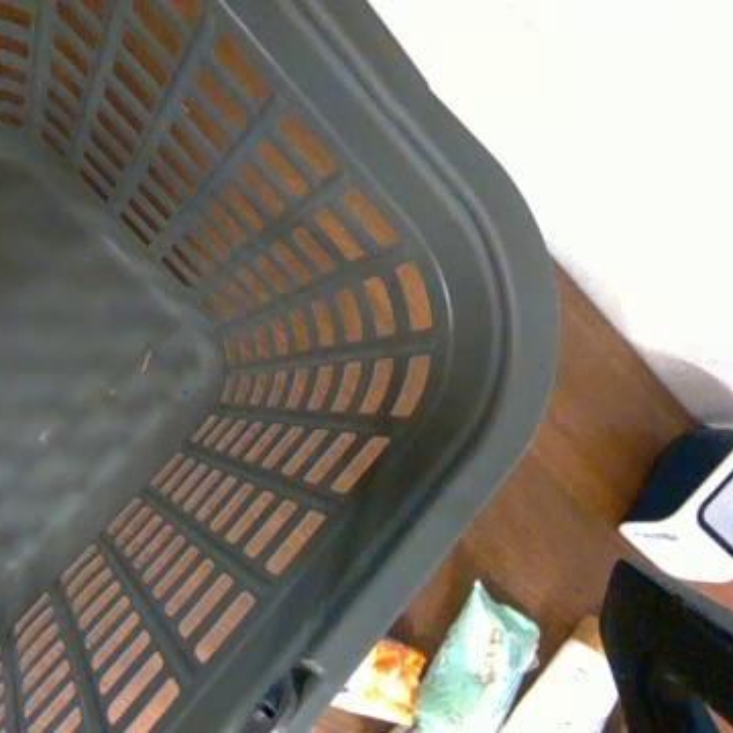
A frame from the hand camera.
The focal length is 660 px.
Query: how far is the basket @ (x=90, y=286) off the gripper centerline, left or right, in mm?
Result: 121mm left.
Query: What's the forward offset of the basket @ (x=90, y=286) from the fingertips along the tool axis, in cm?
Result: Approx. 32.7cm.
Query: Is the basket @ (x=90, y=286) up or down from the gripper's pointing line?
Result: Down.
